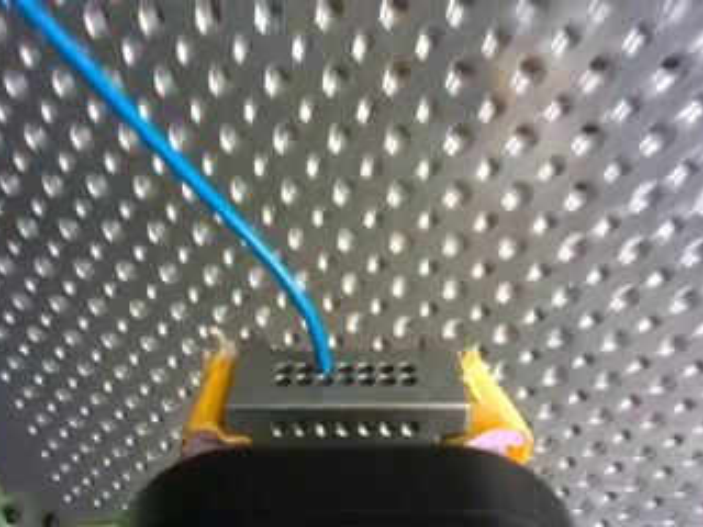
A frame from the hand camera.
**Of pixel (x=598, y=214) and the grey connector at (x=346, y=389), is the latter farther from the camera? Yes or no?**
No.

